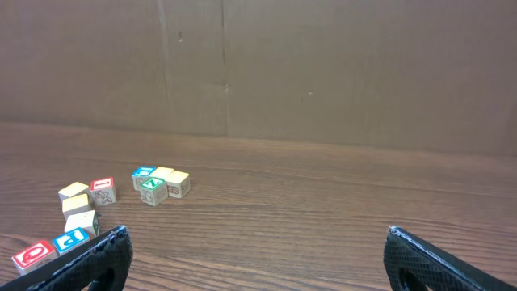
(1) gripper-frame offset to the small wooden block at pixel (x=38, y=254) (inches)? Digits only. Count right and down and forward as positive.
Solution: -9.4, 6.1, 5.3
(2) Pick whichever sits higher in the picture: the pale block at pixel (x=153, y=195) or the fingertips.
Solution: the pale block at pixel (x=153, y=195)
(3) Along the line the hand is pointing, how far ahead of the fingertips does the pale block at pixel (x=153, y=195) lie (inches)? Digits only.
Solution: 10.1
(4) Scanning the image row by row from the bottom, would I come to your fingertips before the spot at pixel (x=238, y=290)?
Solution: no
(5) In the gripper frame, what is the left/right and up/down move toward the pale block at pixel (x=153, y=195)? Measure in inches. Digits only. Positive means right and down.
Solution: -6.2, 6.5
